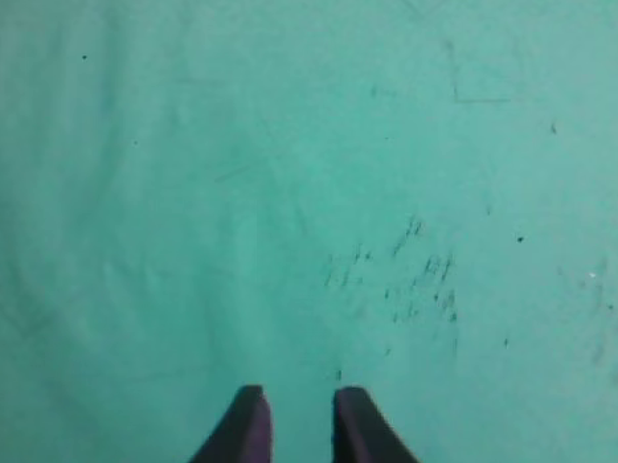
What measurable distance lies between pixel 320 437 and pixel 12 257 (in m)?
0.15

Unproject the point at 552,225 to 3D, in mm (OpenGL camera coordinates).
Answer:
(102, 2, -275)

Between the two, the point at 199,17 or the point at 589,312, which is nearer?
the point at 589,312

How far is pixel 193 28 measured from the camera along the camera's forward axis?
310 mm

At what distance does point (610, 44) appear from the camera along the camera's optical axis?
0.30 meters

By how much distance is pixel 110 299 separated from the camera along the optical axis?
0.872 feet

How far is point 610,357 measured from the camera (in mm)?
257

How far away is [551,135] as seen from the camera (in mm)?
289

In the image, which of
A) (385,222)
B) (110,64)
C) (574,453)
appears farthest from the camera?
(110,64)

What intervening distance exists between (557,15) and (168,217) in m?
0.20

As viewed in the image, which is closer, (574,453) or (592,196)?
(574,453)

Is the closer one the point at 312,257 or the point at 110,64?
the point at 312,257

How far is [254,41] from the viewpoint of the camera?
0.31 metres

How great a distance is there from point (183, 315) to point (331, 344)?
6.1 cm

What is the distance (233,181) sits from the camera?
0.929 feet

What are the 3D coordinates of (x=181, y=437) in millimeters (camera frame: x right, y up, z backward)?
(-49, -79, -248)

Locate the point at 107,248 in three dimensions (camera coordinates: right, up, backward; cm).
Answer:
(-8.5, -0.7, -27.3)

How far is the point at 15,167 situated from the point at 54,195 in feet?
0.07

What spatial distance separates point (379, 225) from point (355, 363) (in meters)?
0.06

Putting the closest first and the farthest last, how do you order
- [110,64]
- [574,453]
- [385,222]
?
1. [574,453]
2. [385,222]
3. [110,64]

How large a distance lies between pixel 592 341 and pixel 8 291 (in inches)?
9.30

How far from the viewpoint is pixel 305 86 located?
299 mm

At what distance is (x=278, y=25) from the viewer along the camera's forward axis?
0.31 m
